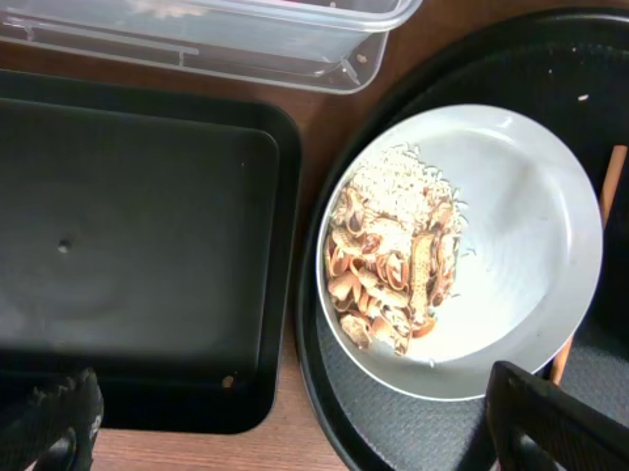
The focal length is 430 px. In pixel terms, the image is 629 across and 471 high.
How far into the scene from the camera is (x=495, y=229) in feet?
0.937

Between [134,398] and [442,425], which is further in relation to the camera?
[442,425]

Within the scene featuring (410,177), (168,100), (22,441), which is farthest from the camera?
(410,177)

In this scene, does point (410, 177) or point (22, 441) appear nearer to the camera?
point (22, 441)

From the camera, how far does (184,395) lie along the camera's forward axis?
269 millimetres

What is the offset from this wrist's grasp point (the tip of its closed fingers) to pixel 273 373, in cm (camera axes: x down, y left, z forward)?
(5.1, 2.1, 16.4)

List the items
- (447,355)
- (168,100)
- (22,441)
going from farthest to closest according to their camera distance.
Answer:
(447,355) > (168,100) > (22,441)

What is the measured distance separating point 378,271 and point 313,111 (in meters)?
0.106

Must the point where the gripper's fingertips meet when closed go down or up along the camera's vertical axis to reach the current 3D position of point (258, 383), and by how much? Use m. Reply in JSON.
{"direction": "down", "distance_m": 0.061}

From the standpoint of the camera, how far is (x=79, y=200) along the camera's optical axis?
0.248m

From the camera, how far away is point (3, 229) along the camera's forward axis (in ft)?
0.801

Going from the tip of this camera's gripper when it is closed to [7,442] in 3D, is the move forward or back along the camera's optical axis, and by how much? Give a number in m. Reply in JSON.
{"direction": "back", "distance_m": 0.032}

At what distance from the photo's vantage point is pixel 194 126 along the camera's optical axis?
253 millimetres

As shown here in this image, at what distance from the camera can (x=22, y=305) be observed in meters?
0.251

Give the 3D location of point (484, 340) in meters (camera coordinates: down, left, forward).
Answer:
(0.072, -0.116, 0.295)

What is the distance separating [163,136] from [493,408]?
225mm

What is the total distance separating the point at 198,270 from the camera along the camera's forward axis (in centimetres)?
26.4

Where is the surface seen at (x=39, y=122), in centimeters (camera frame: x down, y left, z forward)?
(-6.6, 16.0, 24.0)

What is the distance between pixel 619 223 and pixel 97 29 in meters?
0.357

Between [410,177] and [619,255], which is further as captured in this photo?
[619,255]

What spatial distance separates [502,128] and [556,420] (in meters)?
0.233

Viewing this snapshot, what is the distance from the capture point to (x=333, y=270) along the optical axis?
0.852 ft

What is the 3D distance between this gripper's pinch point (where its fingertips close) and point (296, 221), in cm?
17.5

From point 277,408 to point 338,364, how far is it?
0.052 meters

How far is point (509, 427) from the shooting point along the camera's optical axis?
8.8 centimetres

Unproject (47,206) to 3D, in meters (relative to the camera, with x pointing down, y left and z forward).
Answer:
(-0.018, 0.159, 0.246)

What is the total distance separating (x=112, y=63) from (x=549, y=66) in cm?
27.2
